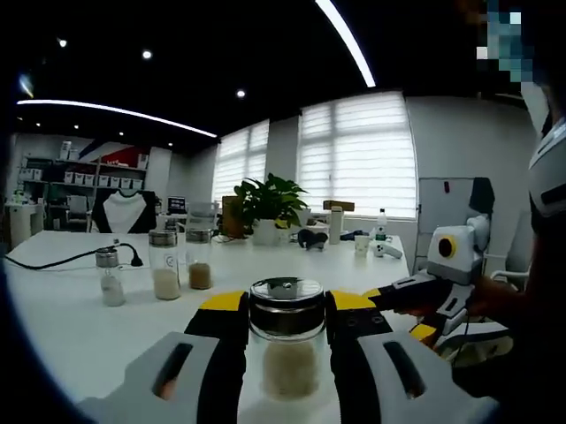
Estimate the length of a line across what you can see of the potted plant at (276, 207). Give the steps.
Real size ≈ 34.7 cm
Endpoints: (238, 214), (305, 203)
Apparent size = sqrt((305 - 238)^2 + (214 - 203)^2) = 68 px
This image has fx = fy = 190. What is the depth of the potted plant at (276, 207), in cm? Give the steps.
Depth = focal length * real size / apparent size = 190 * 34.7 / 68 = 97.0 cm
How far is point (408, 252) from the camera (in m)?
1.725
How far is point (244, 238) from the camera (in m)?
1.049
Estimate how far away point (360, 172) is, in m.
2.221
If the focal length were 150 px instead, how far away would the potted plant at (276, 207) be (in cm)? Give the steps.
Depth = focal length * real size / apparent size = 150 * 34.7 / 68 = 76.5 cm
